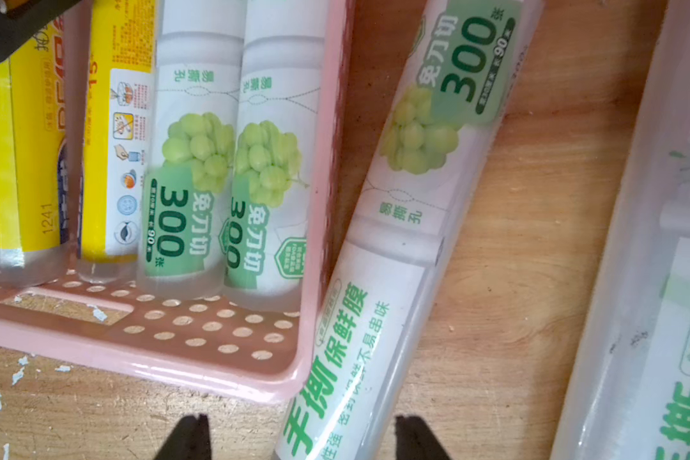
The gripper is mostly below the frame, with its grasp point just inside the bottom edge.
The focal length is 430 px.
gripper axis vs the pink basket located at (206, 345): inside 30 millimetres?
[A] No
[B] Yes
A
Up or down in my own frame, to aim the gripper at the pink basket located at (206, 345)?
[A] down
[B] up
A
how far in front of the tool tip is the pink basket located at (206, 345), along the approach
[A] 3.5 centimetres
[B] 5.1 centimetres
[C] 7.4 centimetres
C
